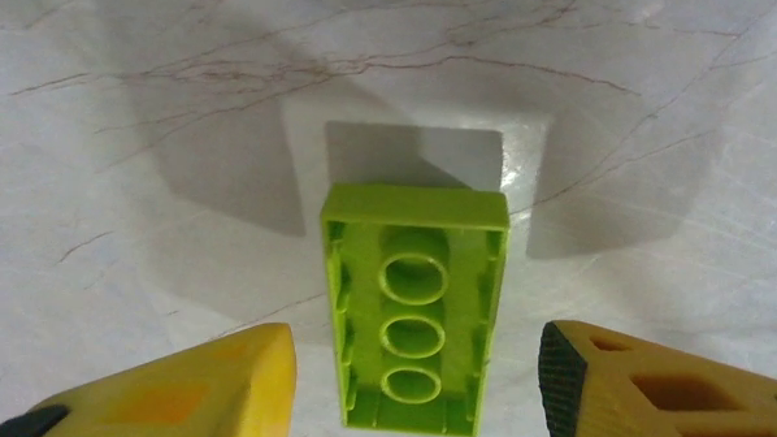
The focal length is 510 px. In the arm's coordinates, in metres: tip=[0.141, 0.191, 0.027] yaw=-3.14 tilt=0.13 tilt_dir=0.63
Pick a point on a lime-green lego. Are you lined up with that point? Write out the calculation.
Lime-green lego: at (413, 252)
Where the gripper would land: (421, 319)
Error right in the image ≈ -0.001 m
Error up in the image ≈ 0.017 m
Image right, in the arm's axes = (cos(yaw), sin(yaw)) = (cos(-3.14), sin(-3.14)) = (-1.000, -0.002)
Image up, in the arm's axes = (-sin(yaw), cos(yaw)) = (0.002, -1.000)
Move = error right × image right + error up × image up = -0.001 × (-1.000, -0.002) + 0.017 × (0.002, -1.000) = (0.001, -0.017) m
New position = tip + move = (0.141, 0.191) + (0.001, -0.017) = (0.142, 0.174) m
Length of the move = √(0.001² + (-0.017)²) = 0.017 m
Lined up (within 0.02 m)? 0.017 < 0.02, so yes
